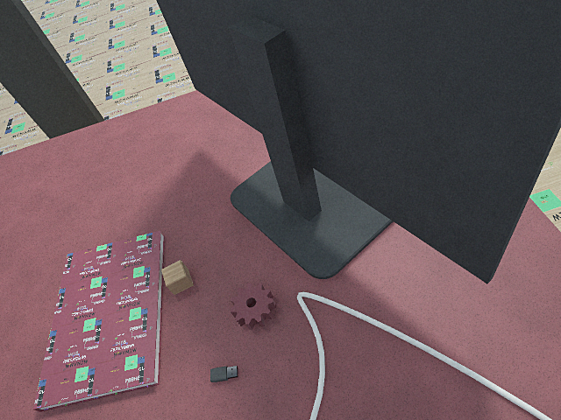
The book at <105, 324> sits 20.5 in from the camera.
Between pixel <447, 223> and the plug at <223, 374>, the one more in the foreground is pixel <447, 223>.
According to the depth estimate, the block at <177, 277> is 20.6 in from the camera.
